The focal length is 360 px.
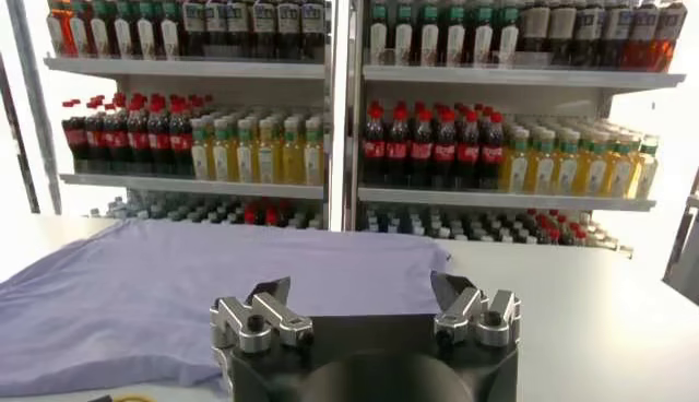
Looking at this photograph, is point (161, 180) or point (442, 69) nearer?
point (442, 69)

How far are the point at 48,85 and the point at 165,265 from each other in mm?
1944

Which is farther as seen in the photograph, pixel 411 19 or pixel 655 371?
pixel 411 19

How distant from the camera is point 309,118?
1.217 metres

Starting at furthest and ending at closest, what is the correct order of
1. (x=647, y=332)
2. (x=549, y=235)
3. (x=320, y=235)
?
1. (x=549, y=235)
2. (x=320, y=235)
3. (x=647, y=332)

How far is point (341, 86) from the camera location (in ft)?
3.059

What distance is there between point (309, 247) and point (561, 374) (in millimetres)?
355

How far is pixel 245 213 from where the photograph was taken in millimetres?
1228

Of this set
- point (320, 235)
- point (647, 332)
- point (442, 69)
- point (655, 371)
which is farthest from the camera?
point (442, 69)

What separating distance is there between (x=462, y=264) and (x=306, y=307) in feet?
0.782

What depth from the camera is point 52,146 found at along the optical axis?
1880 millimetres

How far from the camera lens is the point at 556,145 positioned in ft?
3.515

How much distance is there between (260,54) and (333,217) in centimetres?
54.1

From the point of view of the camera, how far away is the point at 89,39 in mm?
1111

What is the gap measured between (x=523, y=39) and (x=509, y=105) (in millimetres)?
364

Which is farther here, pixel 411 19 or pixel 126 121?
pixel 126 121

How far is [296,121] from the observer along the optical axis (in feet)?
3.649

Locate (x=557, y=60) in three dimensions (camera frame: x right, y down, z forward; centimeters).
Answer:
(58.4, -41.4, 102.9)

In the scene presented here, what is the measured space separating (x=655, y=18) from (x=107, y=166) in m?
1.682

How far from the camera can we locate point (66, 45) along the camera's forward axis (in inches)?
44.20

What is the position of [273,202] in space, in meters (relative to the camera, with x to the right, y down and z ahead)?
(-0.295, -0.009, 1.335)

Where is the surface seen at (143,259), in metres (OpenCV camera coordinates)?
(-0.297, 0.077, 0.509)

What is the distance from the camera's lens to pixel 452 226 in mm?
1248
